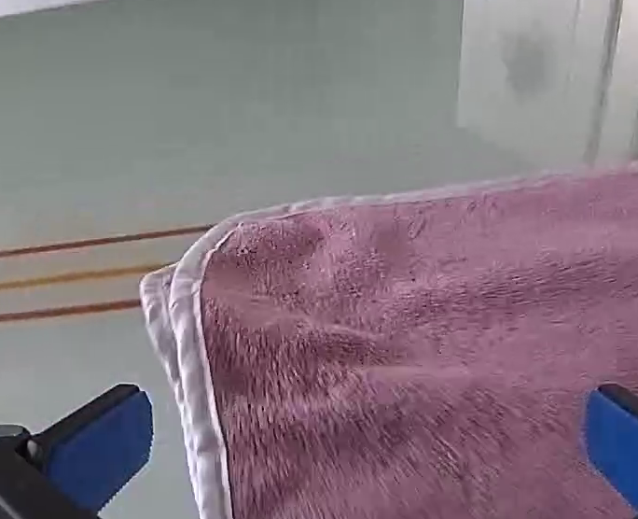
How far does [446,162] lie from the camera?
27.4 centimetres

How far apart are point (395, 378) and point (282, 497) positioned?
46mm

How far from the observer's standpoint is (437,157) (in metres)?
0.28

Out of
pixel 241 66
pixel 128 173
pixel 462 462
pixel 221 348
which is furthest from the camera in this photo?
pixel 241 66

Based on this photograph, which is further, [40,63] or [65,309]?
[40,63]

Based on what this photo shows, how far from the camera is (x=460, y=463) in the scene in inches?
6.39

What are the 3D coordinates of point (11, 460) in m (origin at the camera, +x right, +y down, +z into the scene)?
(-0.042, 0.027, 0.086)

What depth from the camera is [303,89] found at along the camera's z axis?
0.34 meters

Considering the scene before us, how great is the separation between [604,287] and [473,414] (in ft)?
0.22

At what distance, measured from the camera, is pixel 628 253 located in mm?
220

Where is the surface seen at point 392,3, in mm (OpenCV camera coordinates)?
(47, -167, 435)

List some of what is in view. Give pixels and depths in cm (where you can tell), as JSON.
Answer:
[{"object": "pink towel", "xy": [597, 310], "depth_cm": 20.0}, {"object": "green glass table", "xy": [177, 105]}]

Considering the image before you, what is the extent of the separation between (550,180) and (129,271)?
159mm

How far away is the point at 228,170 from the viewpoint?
279mm

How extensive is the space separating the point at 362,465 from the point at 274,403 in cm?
3.0

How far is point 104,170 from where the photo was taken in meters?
0.29

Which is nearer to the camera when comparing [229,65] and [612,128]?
[612,128]

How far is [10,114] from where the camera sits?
338 millimetres
